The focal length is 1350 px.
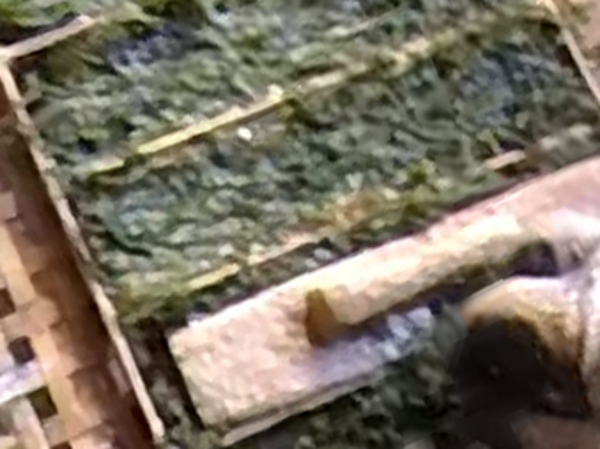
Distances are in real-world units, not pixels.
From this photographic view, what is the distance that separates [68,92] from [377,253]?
142 millimetres

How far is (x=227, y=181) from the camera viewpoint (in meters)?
0.55

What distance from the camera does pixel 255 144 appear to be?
55.6 cm

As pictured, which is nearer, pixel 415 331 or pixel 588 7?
pixel 415 331

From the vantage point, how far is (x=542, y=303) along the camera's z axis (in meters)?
0.42

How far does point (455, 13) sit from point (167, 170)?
143mm

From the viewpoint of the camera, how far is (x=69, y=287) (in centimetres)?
55.3

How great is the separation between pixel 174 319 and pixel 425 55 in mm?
155

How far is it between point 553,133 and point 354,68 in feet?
0.29

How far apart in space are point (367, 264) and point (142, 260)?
8.9 cm

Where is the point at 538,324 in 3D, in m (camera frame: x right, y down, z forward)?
(0.075, 0.031, 0.420)

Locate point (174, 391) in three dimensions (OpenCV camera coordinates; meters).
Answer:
(-0.048, 0.064, 0.523)

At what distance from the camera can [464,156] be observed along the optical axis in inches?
22.22

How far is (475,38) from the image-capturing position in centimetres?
57.8

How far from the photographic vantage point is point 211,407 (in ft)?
1.69

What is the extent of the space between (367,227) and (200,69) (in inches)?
3.81

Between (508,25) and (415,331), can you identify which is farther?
(508,25)

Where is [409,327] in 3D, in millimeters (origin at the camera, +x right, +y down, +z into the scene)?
(43, 40, 525)

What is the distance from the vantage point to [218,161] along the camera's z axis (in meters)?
0.55

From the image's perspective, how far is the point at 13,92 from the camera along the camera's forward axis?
55.4cm

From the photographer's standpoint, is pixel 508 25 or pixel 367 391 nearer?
pixel 367 391
